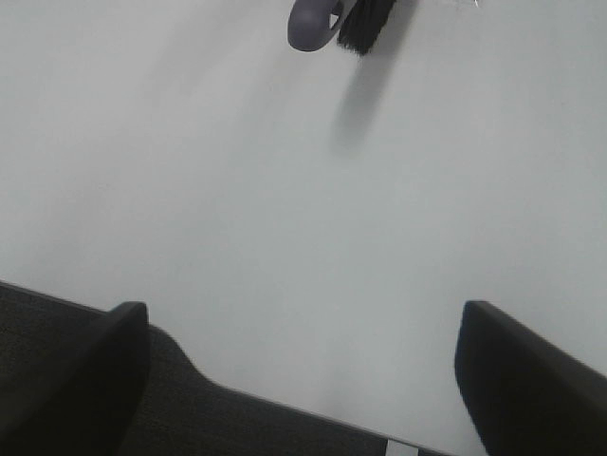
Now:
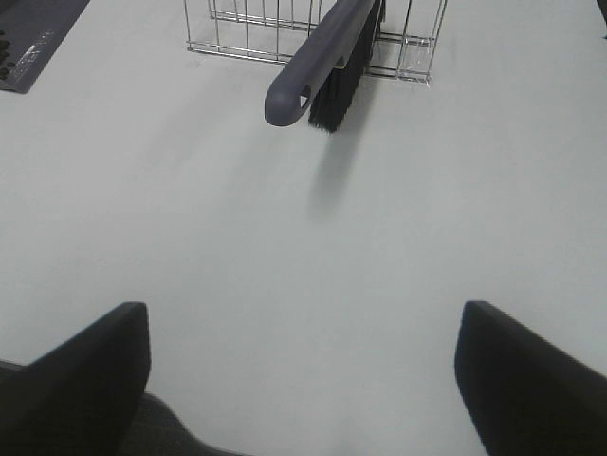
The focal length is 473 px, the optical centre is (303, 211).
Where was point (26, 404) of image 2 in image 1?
on the gripper
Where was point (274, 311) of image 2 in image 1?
[287, 251]
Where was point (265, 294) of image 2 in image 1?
[278, 233]
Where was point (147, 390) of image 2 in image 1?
[154, 324]
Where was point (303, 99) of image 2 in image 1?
[333, 18]
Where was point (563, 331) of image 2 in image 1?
[593, 293]
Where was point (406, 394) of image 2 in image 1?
[418, 347]
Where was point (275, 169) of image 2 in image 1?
[297, 95]
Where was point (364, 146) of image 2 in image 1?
[398, 73]
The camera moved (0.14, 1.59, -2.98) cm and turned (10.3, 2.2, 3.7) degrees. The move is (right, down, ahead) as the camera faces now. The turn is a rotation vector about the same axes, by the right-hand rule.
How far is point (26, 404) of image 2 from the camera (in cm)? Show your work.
Same point in image 1: it moves with the camera, so can't triangulate
Depth ≈ 7.3 cm
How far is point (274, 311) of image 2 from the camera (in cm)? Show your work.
Same point in image 1: (287, 251)
Lens distortion: small
Without the rotation = (287, 251) rotated by (-10.3, -2.2, -3.7) degrees = (273, 341)
Parallax in y = 341 - 311 = 30 px
Pixels from centre = 341 - 211 = 130 px
Depth = (focal length × move down - pixels from centre × move ahead) / parallax = (473 × 1.59 - 130 × (-2.98)) / 30 = (752.07 - (-387.4)) / 30 = 1139.47 / 30 = 38.0 cm
